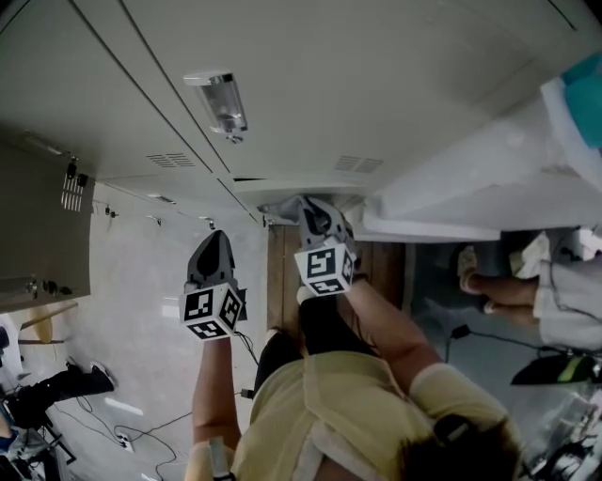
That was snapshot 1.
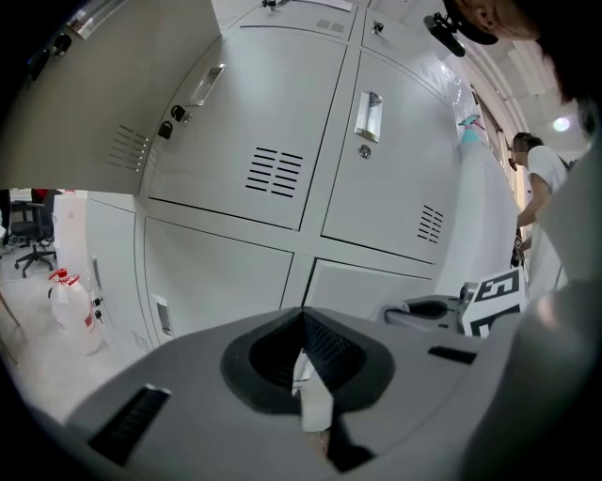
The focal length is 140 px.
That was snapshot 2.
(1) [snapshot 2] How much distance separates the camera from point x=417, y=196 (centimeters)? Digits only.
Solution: 20.2
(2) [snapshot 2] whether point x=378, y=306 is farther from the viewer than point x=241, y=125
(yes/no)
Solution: Yes.
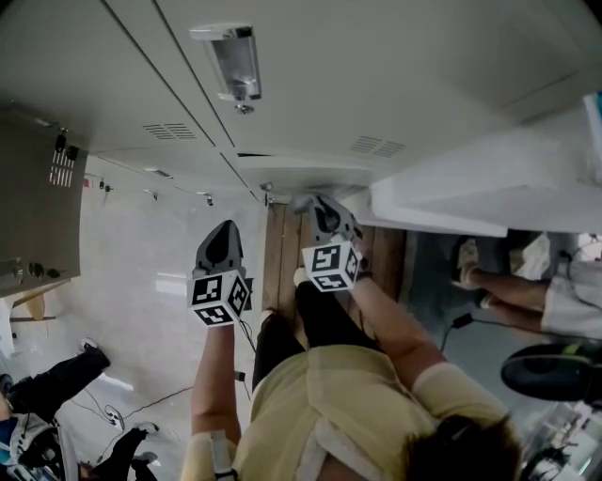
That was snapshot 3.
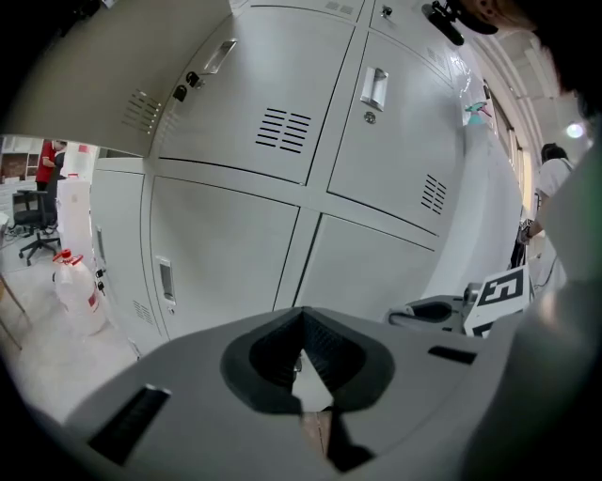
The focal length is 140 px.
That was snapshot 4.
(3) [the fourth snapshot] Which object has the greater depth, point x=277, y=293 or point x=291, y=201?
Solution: point x=277, y=293
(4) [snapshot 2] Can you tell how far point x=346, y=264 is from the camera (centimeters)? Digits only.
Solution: 20.5
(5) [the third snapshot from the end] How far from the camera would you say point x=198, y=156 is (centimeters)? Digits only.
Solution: 16.1
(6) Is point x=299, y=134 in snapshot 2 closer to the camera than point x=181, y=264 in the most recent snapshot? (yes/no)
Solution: Yes.
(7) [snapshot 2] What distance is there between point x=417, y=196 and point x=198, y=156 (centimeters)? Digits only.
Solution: 35.7
